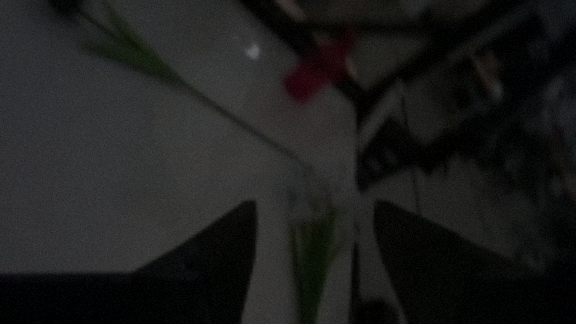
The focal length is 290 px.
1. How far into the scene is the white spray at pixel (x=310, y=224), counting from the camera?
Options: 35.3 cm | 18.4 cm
35.3 cm
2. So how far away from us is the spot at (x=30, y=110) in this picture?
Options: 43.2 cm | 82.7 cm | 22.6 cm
22.6 cm
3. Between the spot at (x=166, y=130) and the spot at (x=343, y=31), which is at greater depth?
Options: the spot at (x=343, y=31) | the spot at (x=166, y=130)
the spot at (x=343, y=31)
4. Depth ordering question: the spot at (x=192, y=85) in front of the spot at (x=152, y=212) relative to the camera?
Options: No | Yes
No
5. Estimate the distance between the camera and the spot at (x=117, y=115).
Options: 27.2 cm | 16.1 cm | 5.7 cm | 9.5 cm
27.2 cm
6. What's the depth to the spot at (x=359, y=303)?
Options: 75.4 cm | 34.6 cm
34.6 cm
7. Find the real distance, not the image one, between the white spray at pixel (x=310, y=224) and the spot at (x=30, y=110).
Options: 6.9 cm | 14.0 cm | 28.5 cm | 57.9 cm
28.5 cm
